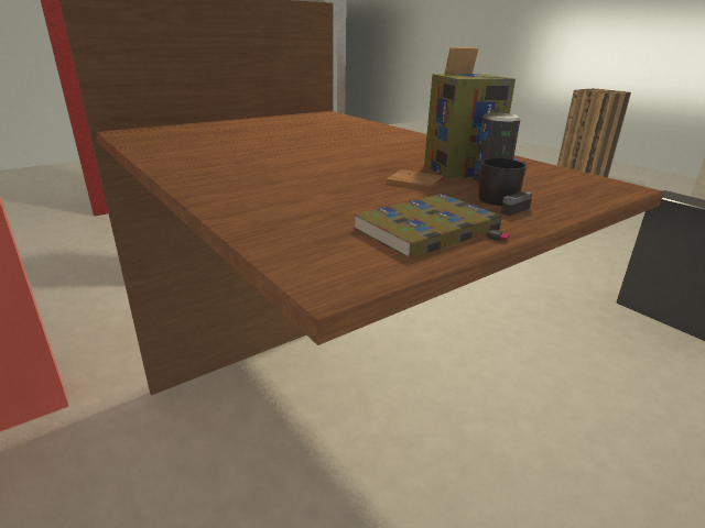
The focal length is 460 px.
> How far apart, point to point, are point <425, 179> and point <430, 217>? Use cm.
~22.5 cm.
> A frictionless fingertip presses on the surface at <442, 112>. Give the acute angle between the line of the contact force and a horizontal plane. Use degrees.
~0 deg.
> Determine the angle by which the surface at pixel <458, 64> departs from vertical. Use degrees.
~15 deg.
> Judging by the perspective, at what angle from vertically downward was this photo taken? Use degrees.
~63 deg.
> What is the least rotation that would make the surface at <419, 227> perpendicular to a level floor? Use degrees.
~90 deg.
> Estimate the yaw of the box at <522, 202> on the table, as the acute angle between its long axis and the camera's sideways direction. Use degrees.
~38 deg.
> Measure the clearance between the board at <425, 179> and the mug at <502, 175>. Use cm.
~8.2 cm.
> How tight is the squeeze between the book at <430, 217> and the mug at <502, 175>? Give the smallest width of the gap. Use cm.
~7.3 cm.
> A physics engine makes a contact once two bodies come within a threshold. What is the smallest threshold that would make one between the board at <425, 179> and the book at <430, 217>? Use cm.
~8.0 cm.
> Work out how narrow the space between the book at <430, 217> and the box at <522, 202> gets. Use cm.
~5.5 cm.
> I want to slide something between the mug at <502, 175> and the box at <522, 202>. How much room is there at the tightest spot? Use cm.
~1.0 cm.
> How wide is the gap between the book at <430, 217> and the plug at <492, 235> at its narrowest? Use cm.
~0.5 cm.
